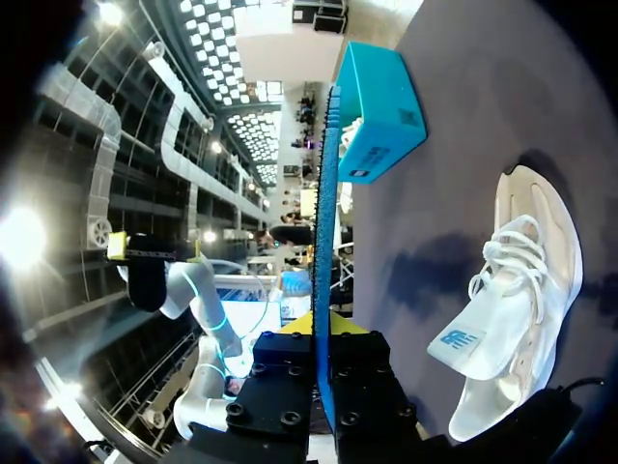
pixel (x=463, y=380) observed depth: 0.21 m
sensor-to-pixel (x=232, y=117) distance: 6.73 m
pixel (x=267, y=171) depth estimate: 8.15 m
